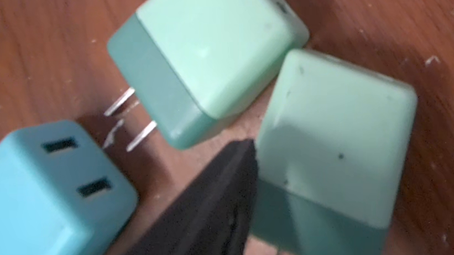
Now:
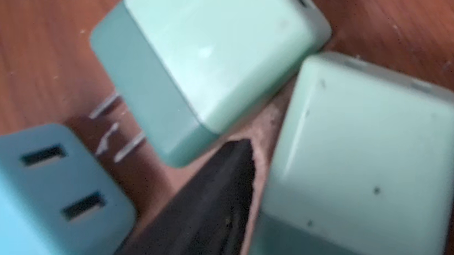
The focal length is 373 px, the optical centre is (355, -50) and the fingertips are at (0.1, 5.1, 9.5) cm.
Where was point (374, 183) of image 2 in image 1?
[339, 150]
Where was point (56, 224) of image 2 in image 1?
[74, 199]
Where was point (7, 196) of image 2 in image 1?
[33, 175]
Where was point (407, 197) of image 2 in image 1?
[365, 162]
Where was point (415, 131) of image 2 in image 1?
[373, 110]
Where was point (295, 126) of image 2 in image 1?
[277, 105]
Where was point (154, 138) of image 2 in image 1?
[162, 124]
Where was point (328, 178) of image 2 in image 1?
[302, 147]
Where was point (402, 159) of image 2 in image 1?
[361, 131]
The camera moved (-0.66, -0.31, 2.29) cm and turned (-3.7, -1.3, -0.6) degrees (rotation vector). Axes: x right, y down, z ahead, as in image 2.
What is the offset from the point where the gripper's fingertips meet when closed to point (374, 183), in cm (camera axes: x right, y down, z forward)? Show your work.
In image 1: (339, 150)
Lens distortion: small
Corrected for the turn = (339, 150) rotated by (3.7, 1.3, 0.6) degrees = (346, 120)
Disparity in y = 120 - 183 = -63 px
Pixels from centre = 120 - (-50) = 170 px
Depth = (focal length × move down - pixels from centre × move ahead) / disparity = (373 × (-0.31) - 170 × 2.29) / (-63) = (-115.63 - 389.3) / (-63) = -504.93 / (-63) = 8.0 cm
Right of the camera ≈ 0.4 cm
Down from the camera ≈ 4.7 cm
From the fingertips = (right, down, depth) - fingertips = (0.4, 4.7, 8.0) - (0.1, 5.1, 9.5) = (0.3, -0.4, -1.5) cm
Would closing now pinch that exact spot? maybe
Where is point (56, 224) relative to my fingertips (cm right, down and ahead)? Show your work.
In image 1: (74, 199)
Lens distortion: small
Corrected for the turn = (74, 199) rotated by (3.7, 1.3, 0.6) degrees = (95, 159)
Disparity in y = 159 - 224 = -65 px
Pixels from centre = 159 - (-50) = 209 px
Depth = (focal length × move down - pixels from centre × move ahead) / disparity = (373 × (-0.31) - 209 × 2.29) / (-65) = (-115.63 - 478.61) / (-65) = -594.24 / (-65) = 9.1 cm
Right of the camera ≈ -7.4 cm
Down from the camera ≈ 6.3 cm
From the fingertips = (right, down, depth) - fingertips = (-7.4, 6.3, 9.1) - (0.1, 5.1, 9.5) = (-7.5, 1.2, -0.4) cm
Would closing now pinch that exact spot? no
